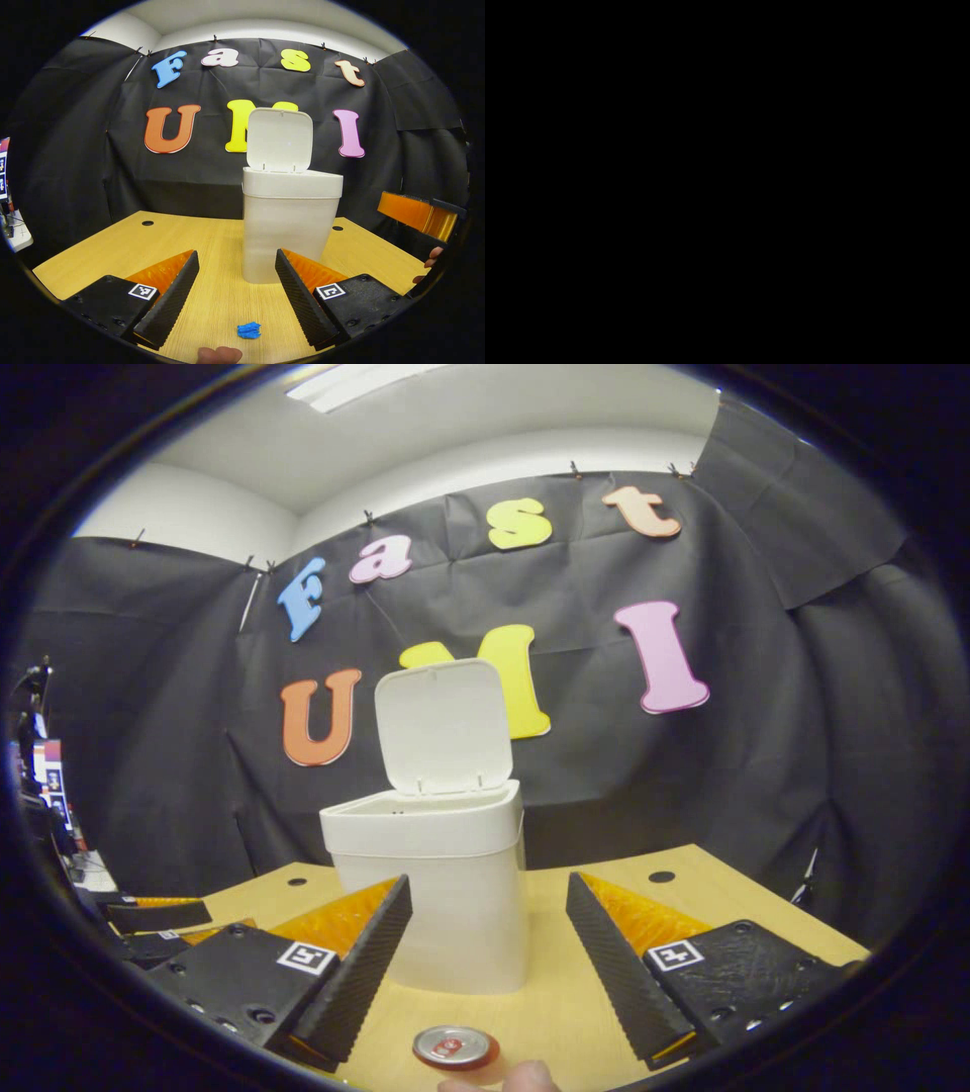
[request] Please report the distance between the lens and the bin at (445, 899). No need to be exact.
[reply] That's 26 centimetres.
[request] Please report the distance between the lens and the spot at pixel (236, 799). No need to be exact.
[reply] That's 88 centimetres.
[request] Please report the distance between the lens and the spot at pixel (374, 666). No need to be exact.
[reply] That's 85 centimetres.
